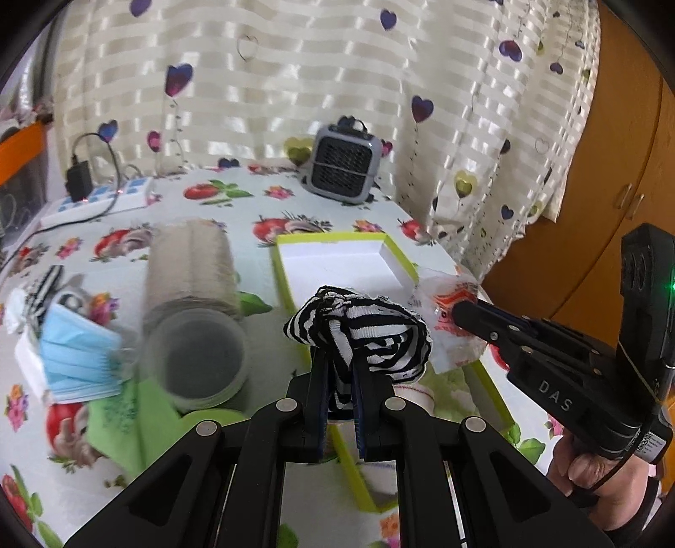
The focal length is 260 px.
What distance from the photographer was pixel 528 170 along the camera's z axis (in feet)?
1.90

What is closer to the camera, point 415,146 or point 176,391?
point 176,391

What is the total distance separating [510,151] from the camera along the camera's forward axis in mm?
601

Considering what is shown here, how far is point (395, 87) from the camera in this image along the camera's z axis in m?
0.44

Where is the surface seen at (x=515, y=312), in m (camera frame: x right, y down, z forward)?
(0.699, 0.101, 0.838)

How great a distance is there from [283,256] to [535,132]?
31.76 inches

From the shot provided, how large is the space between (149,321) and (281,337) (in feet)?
0.39

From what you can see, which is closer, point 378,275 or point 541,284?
point 378,275

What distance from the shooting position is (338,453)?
15.9 cm

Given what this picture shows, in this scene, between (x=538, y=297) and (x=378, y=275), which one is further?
(x=538, y=297)

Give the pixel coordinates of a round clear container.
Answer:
(198,358)

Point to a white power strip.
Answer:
(101, 202)

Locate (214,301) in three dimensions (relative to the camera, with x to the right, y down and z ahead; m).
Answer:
(-0.088, 0.011, 0.171)

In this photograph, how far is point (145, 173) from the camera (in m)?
0.40

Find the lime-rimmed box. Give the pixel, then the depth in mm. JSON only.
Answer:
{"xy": [338, 245], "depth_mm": 322}

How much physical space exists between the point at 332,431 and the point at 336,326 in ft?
0.34

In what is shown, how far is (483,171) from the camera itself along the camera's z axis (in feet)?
1.91

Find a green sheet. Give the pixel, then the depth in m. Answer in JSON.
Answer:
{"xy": [131, 417], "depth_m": 0.132}

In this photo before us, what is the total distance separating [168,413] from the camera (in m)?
0.15

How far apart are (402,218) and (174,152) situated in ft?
1.56

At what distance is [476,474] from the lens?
0.05 metres

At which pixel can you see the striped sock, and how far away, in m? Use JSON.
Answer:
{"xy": [363, 333], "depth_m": 0.109}
